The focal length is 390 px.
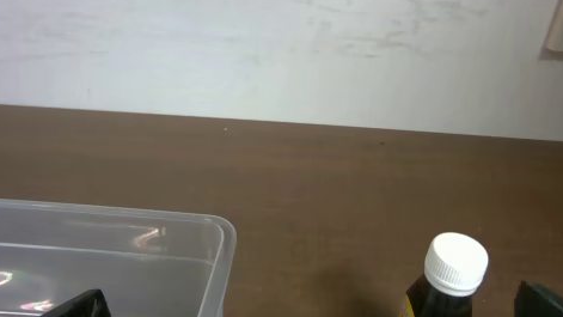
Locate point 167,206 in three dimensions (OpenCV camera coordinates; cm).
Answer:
(-12.1, 5.1, 41.8)

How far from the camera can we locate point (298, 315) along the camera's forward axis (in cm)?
29.8

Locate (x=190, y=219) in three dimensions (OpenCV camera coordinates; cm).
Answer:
(-5.5, 3.7, 23.8)

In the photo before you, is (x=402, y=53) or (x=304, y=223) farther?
(x=402, y=53)

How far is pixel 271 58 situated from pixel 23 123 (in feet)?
1.258

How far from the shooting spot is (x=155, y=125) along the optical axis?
0.604 m

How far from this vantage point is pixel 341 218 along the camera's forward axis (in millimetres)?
410

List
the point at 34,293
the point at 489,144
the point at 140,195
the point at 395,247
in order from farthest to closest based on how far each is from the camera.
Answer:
the point at 489,144
the point at 140,195
the point at 395,247
the point at 34,293

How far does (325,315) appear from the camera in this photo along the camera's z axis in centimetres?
29.9

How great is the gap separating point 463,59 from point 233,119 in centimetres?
36.3

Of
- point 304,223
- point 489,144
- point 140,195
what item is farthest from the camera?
point 489,144

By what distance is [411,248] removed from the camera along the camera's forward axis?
370 mm

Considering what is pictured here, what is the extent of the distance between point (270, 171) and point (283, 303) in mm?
209

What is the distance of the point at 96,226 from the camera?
24.5 cm

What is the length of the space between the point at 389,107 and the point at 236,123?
0.243 m

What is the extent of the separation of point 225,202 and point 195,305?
16.5 centimetres

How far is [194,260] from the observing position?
250 mm

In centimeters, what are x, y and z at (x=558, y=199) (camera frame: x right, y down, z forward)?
(33.8, 4.9, 45.5)

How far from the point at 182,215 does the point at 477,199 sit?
0.361 metres

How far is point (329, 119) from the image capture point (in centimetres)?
62.5

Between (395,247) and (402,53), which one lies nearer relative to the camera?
(395,247)

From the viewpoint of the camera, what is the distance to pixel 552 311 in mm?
72

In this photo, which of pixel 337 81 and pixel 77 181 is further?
pixel 337 81
